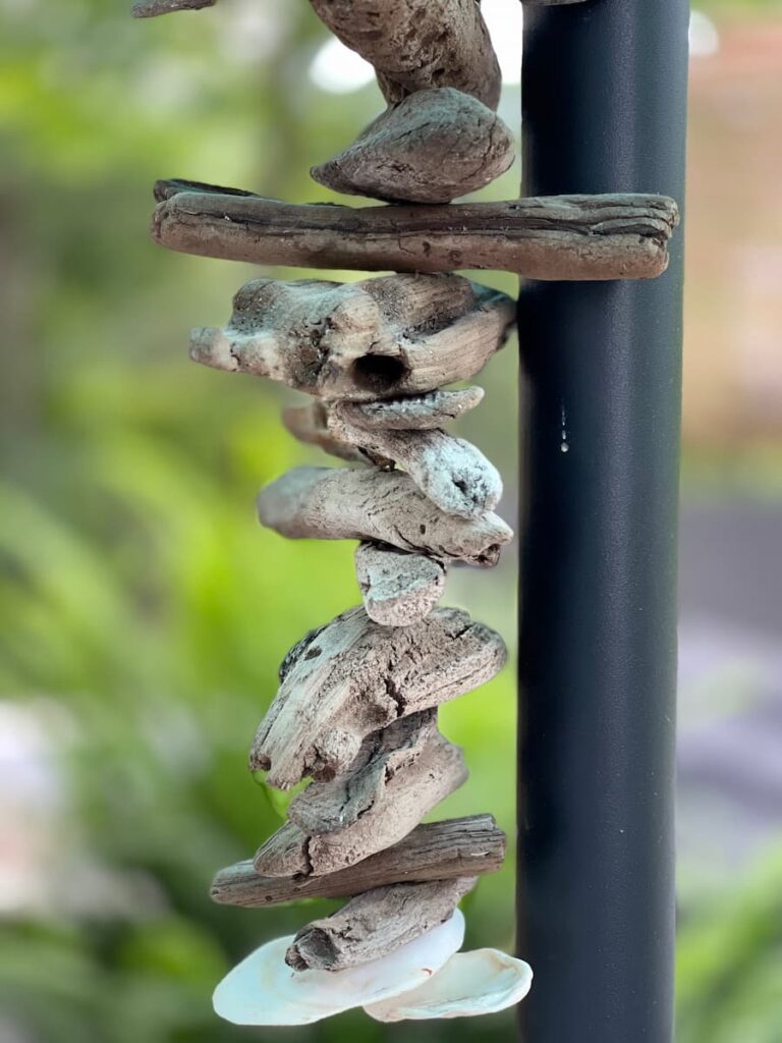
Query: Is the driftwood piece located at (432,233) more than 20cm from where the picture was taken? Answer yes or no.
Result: Yes
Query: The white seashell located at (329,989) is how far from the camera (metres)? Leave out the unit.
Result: 0.426
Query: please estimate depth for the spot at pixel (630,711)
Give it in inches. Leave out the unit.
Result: 17.4
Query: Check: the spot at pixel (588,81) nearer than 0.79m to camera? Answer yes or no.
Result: Yes
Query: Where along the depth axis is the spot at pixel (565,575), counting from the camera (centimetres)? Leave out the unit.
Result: 44.1
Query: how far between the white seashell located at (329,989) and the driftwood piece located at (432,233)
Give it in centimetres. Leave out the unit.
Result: 18.2
